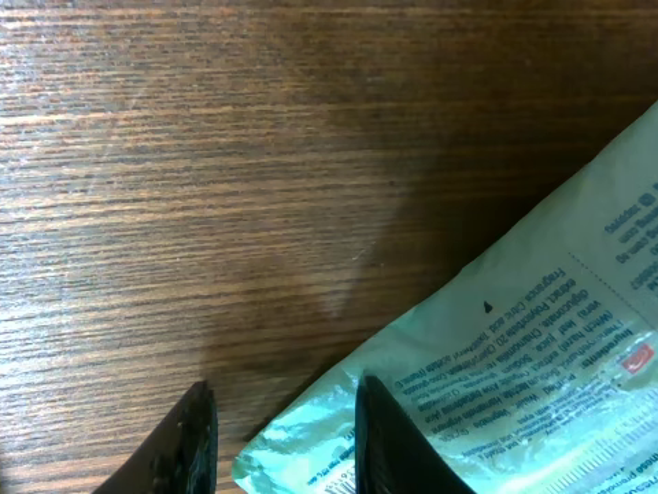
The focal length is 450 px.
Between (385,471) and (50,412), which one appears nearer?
(385,471)

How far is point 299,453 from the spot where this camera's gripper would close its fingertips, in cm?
1.3

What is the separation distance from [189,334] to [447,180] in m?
0.06

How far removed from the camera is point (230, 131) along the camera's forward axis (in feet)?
0.25

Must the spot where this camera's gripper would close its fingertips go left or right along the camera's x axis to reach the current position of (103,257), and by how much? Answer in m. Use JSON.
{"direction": "left", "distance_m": 0.032}

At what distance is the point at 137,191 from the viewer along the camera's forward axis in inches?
2.98

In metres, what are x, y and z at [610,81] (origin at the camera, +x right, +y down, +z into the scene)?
(0.055, -0.032, 0.092)

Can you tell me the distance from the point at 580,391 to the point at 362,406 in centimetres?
3.8

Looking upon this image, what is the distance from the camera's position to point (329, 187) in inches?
3.35

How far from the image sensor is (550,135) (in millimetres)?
93

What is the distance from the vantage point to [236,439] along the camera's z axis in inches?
4.16

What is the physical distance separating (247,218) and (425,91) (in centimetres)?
4.0

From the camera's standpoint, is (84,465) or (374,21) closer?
(374,21)

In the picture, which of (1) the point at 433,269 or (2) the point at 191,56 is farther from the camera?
(1) the point at 433,269

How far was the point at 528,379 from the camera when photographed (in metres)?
0.08

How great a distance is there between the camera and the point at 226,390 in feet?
0.32

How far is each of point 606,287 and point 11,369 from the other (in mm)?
111

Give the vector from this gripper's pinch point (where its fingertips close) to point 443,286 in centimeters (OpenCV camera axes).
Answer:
(3.5, -2.5, 0.8)

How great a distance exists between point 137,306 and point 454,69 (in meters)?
0.07

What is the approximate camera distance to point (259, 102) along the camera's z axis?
0.247ft

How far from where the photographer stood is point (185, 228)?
81 millimetres

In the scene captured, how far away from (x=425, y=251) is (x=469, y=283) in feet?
0.04

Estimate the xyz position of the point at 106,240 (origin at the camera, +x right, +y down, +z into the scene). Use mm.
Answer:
(-41, -1, 78)

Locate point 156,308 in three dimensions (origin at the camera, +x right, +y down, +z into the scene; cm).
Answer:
(-3.4, 1.2, 8.6)
